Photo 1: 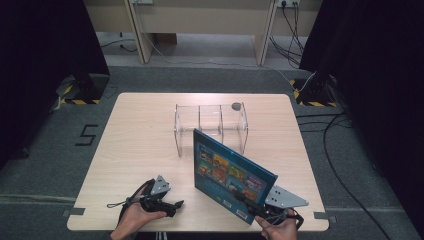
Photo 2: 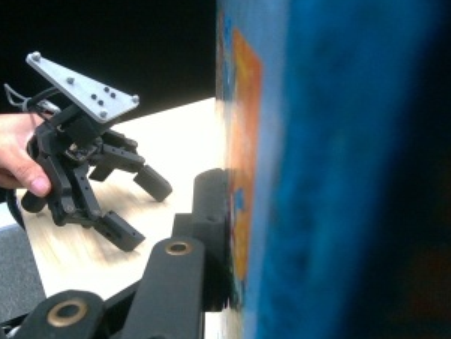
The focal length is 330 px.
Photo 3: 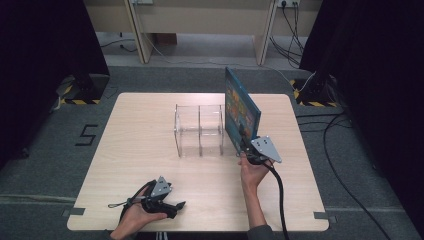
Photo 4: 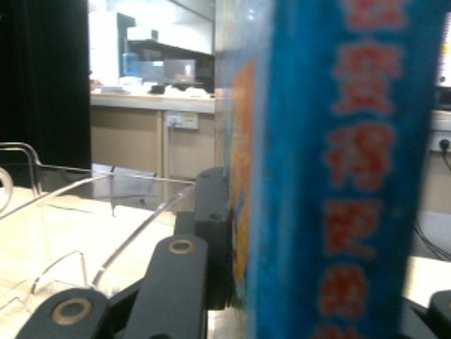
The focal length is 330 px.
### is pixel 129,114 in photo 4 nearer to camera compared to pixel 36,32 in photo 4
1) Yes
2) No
2

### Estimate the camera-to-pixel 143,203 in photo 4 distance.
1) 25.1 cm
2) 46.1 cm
1

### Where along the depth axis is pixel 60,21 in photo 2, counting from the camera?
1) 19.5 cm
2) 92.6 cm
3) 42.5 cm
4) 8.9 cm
2

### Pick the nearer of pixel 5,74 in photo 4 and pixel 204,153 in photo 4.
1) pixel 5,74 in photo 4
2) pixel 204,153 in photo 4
1

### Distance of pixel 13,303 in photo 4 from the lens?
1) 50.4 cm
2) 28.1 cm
2

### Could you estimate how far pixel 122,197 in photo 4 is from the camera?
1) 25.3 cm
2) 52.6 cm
1

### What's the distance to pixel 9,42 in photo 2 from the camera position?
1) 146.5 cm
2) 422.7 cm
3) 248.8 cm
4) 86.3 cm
4

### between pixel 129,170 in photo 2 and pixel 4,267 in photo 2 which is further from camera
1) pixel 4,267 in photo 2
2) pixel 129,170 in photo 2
1

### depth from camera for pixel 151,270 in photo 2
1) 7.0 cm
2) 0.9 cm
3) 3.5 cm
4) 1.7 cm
1

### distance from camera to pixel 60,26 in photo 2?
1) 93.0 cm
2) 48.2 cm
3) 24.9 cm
1

